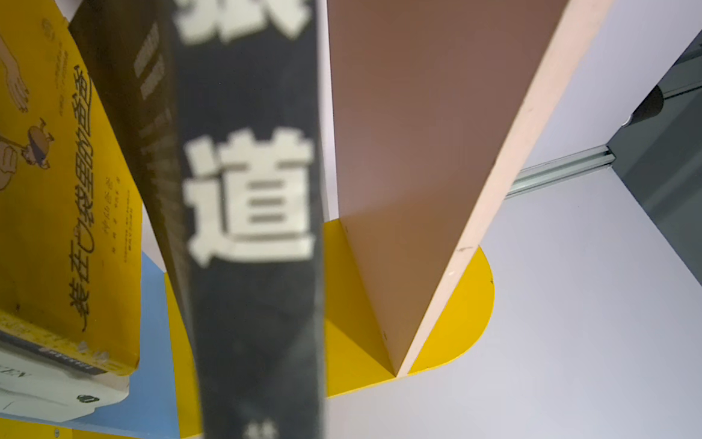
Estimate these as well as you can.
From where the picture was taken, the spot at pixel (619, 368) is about 72.4 cm away.
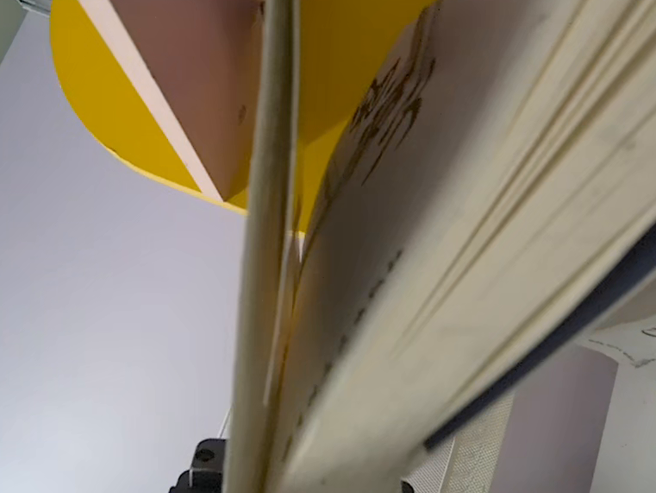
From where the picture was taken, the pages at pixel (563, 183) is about 7.1 cm away.
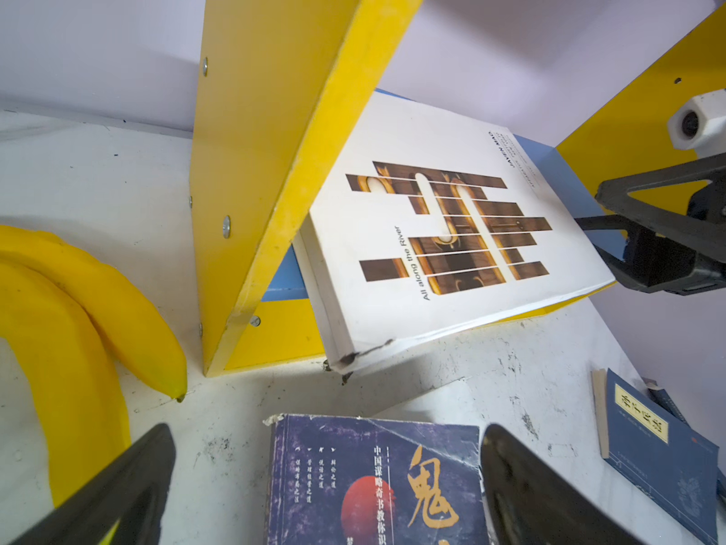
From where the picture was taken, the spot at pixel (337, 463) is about 20.5 cm away.
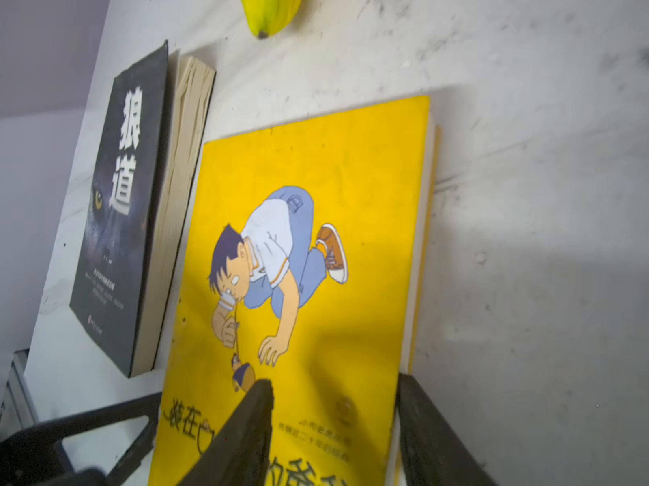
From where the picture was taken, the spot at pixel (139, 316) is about 19.1 cm away.
